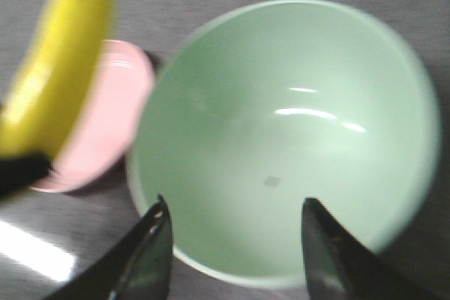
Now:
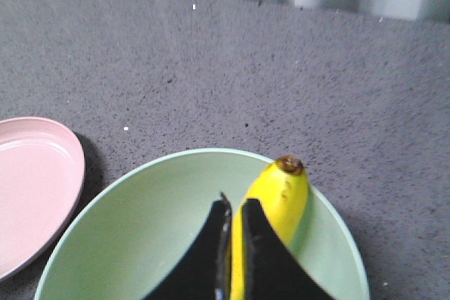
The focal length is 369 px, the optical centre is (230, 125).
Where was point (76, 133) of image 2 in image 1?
[134, 50]
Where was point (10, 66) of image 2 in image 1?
hidden
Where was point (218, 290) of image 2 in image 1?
on the gripper
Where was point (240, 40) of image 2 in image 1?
out of view
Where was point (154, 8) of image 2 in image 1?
out of view
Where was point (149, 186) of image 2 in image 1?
[199, 58]
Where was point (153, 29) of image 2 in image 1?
out of view
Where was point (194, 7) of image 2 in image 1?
out of view
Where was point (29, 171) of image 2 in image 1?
[104, 88]
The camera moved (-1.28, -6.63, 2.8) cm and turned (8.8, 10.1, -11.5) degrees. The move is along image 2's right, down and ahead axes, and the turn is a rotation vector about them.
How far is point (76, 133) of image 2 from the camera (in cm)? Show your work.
Same point in image 1: (134, 50)
Lens distortion: small
Without the rotation = (134, 50) rotated by (-8.8, -10.1, 11.5) degrees = (76, 80)
Disparity in y = 80 - 133 = -53 px
Pixels from centre = 80 - 125 = -45 px
Depth = (focal length * move down - pixels from centre * move ahead) / disparity = (369 * (-6.63) - (-45) * 2.8) / (-53) = (-2446.47 - (-126)) / (-53) = -2320.47 / (-53) = 43.8 cm
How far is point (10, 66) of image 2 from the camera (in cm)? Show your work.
Same point in image 1: hidden, so can't triangulate
Estimated depth ≈ 55.6 cm
